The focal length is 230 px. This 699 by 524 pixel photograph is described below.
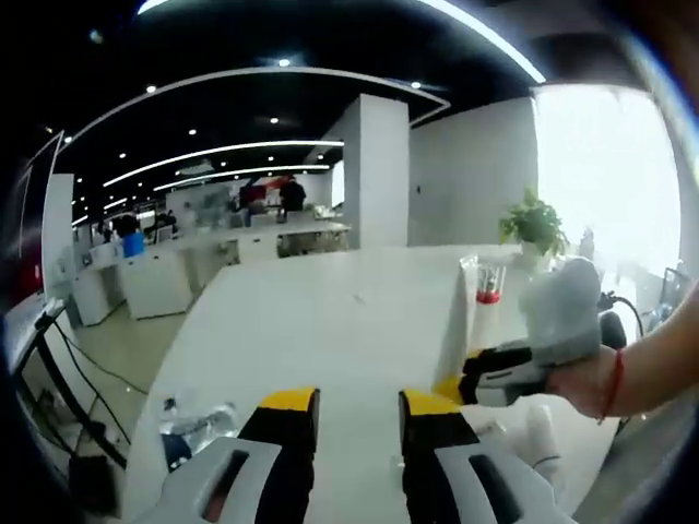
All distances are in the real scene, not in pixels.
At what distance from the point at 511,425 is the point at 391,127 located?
2.99 meters

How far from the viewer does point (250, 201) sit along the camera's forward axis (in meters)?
3.78

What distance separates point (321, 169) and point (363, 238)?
3.02 metres

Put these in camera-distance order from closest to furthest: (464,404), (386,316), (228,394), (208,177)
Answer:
(464,404) < (228,394) < (386,316) < (208,177)

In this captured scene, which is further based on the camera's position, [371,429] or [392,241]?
[392,241]

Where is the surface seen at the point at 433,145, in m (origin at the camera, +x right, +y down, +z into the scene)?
(0.999, -1.873, 2.655)

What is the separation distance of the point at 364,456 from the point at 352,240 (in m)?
2.78

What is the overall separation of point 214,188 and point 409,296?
4960 millimetres

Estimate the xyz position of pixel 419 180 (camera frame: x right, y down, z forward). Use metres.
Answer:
(0.873, -1.485, 3.067)

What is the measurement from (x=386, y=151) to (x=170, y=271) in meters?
2.78

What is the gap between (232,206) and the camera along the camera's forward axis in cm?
402.2

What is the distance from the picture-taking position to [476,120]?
1903 millimetres

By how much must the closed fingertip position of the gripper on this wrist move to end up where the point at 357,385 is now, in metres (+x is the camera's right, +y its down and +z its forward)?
(-0.001, 0.089, 0.167)

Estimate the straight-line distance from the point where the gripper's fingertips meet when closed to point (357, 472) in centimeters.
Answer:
14.0

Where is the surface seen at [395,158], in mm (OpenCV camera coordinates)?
(434, -1496, 2492)

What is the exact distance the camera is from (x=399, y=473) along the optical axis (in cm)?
16.4

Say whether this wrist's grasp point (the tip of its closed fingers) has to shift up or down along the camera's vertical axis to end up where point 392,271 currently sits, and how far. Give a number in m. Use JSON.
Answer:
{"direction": "up", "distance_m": 0.089}

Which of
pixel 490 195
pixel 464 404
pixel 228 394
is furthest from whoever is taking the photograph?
pixel 490 195

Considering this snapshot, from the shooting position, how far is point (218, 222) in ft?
12.26

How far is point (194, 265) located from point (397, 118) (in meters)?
3.11

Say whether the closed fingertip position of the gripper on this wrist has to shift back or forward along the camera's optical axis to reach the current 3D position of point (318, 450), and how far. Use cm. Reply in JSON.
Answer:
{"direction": "forward", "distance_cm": 6.8}

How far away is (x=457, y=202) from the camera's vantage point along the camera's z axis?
8.353ft

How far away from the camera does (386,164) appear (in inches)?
97.91

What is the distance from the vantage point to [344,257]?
100.1 centimetres

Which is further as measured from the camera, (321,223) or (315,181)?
(315,181)

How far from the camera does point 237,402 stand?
244 mm

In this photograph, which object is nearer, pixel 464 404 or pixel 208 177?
pixel 464 404
